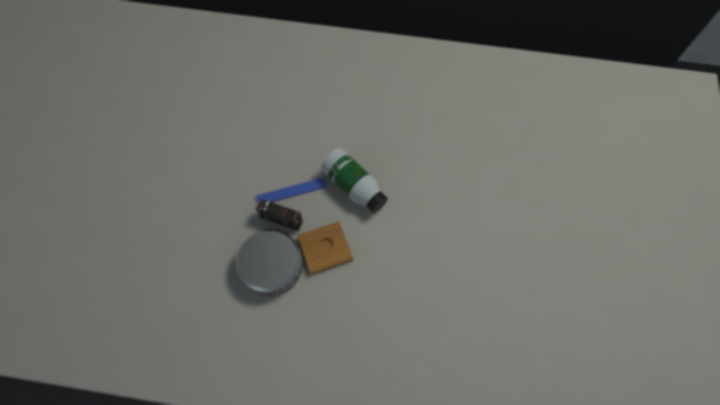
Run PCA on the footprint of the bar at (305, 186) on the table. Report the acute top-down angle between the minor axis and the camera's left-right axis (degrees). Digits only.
73
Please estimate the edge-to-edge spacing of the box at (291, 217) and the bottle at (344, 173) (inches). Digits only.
2.6
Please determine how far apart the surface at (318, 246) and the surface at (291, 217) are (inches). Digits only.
2.1
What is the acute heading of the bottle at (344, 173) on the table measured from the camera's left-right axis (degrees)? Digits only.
47
